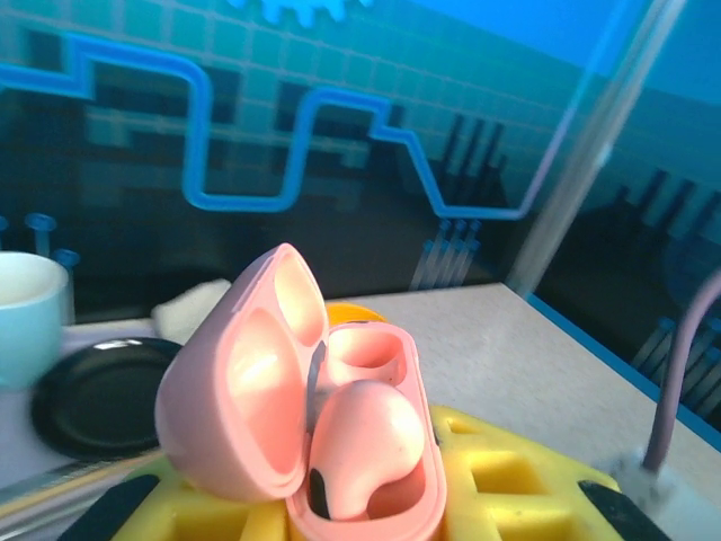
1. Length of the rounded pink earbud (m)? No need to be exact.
0.02 m end to end.
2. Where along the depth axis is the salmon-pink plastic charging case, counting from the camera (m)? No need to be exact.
Roughly 0.05 m.
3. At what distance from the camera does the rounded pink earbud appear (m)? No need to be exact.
Around 0.05 m.
